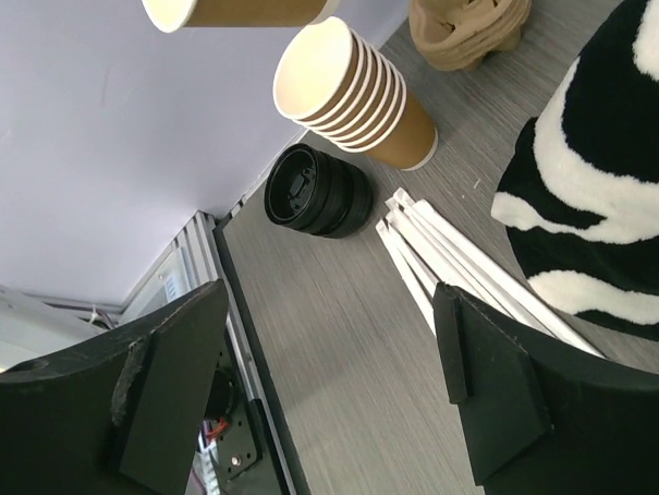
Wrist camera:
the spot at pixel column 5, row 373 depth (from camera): 0.069 m
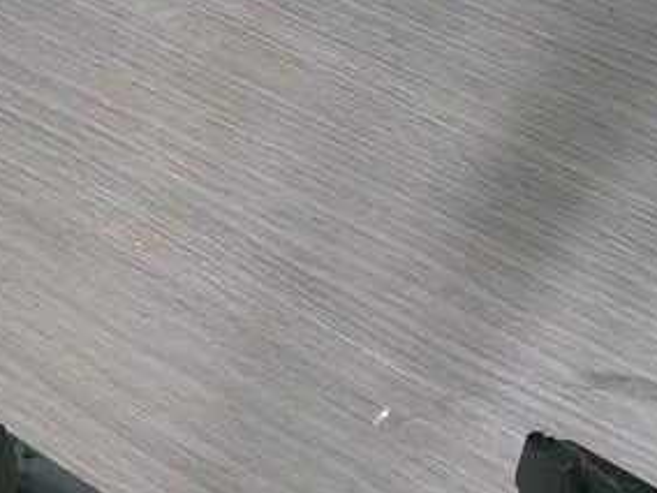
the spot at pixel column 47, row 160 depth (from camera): 0.349 m
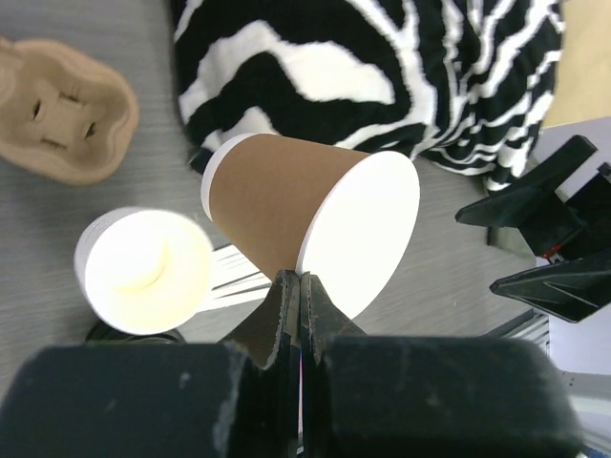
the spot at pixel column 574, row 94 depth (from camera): 0.691 m
